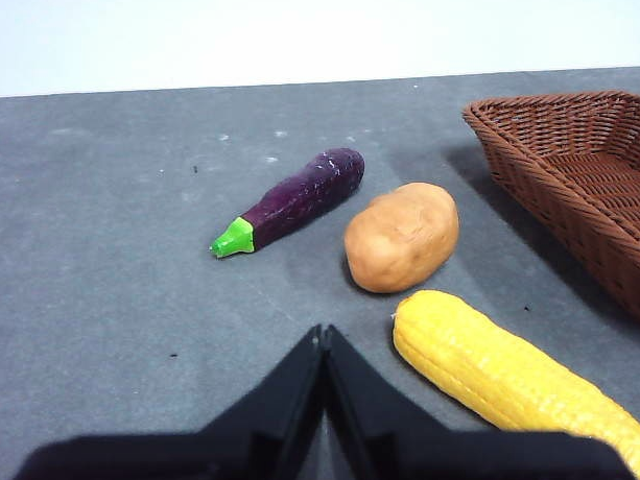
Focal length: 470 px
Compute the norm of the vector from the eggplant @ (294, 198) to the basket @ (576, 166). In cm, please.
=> 28.4
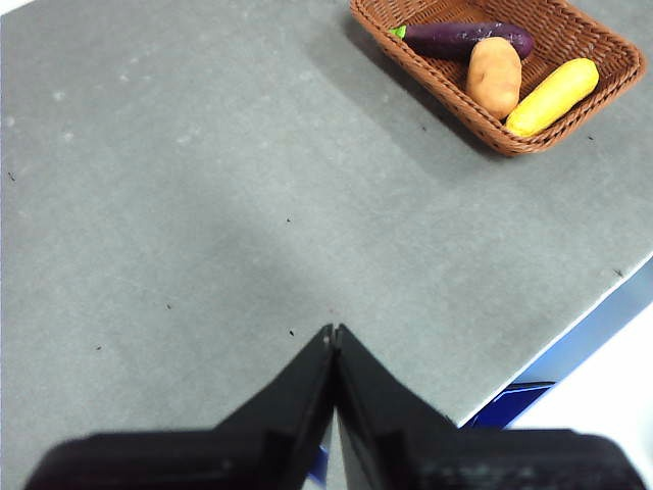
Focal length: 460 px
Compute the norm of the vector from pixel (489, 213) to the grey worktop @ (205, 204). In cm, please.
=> 30.0
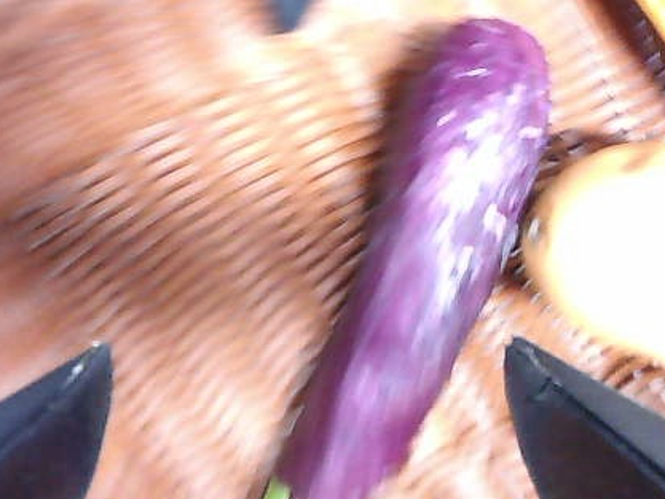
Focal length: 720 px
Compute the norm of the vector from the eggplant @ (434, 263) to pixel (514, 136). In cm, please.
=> 3.8
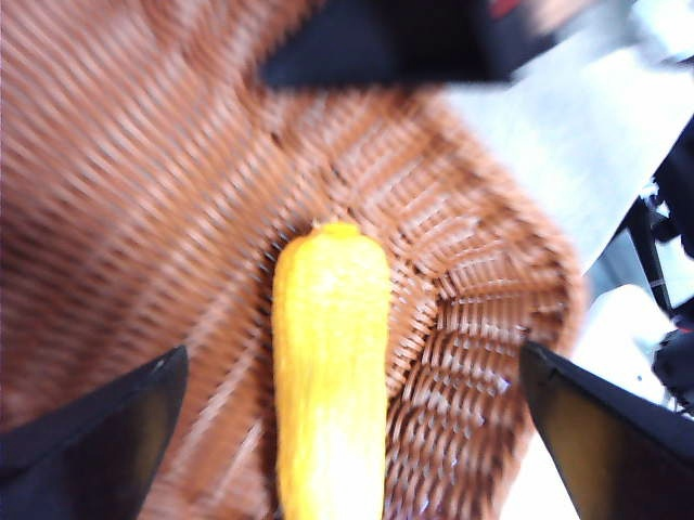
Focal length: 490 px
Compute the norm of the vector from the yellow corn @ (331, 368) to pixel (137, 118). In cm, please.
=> 12.9
